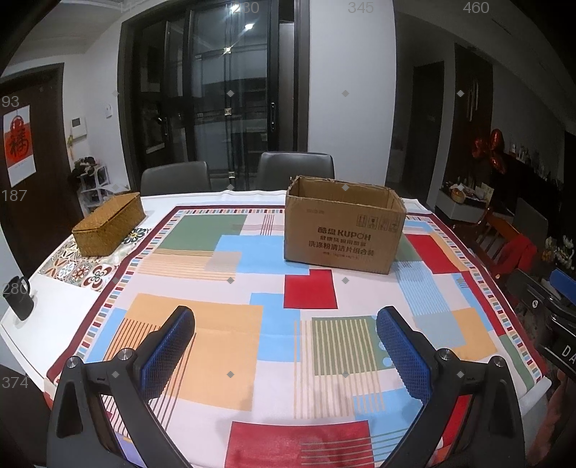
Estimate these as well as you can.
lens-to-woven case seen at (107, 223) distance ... 0.480 m
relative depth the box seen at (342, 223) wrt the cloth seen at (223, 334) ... 0.076 m
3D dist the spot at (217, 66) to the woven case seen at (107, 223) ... 1.430 m
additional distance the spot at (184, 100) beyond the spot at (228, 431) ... 1.126 m
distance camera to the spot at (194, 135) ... 1.498 m
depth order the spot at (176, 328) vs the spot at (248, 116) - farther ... the spot at (248, 116)
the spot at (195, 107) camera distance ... 1.366 m
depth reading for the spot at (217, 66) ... 1.180 m
